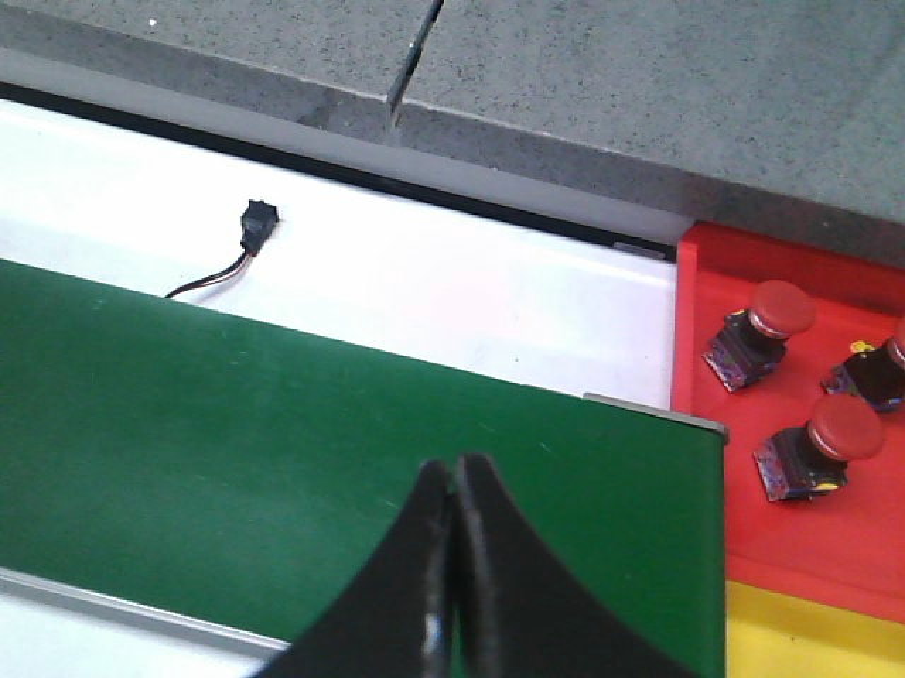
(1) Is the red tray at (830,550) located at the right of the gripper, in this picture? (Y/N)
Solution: Y
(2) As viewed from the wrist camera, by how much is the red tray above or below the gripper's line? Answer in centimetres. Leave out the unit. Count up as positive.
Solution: -19.4
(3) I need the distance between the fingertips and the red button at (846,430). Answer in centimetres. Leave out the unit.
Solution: 32.1
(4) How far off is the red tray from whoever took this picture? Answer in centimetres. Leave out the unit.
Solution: 40.5
